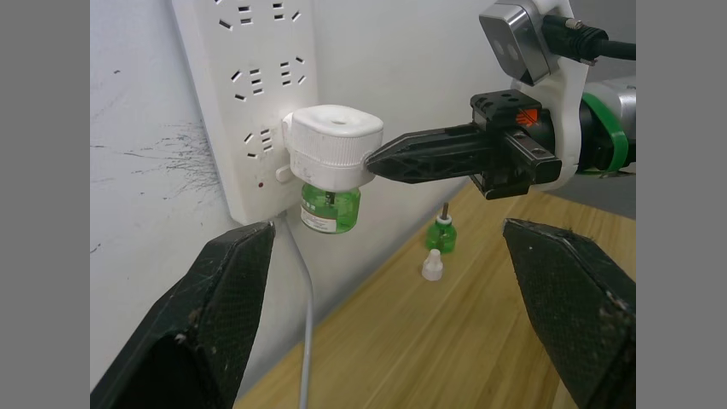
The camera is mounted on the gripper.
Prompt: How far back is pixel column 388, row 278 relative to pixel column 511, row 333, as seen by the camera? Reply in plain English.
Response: How much farther pixel column 388, row 278 is than pixel column 511, row 333 from the camera: 63 mm.

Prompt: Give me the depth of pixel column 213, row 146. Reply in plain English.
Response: Looking through the camera, pixel column 213, row 146 is about 204 mm away.

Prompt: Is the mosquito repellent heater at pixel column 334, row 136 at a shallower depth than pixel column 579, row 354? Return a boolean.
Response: false

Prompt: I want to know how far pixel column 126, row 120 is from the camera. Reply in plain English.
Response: The z-distance from the camera to pixel column 126, row 120 is 174 mm.

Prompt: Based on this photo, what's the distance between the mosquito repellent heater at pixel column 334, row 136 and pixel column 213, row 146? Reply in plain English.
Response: The vector from the mosquito repellent heater at pixel column 334, row 136 to pixel column 213, row 146 has a length of 78 mm.

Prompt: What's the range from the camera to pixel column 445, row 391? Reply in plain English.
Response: Pixel column 445, row 391 lies at roughly 281 mm from the camera.

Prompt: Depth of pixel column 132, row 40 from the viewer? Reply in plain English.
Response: From the viewpoint of this photo, pixel column 132, row 40 is 165 mm away.

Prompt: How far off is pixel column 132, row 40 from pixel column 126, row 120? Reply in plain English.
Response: Pixel column 132, row 40 lies at a distance from pixel column 126, row 120 of about 40 mm.

